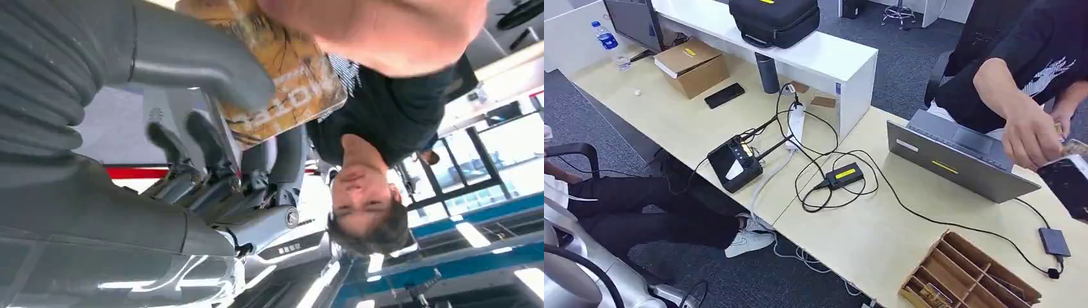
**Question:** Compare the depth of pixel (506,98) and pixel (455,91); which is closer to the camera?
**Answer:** Pixel (455,91)

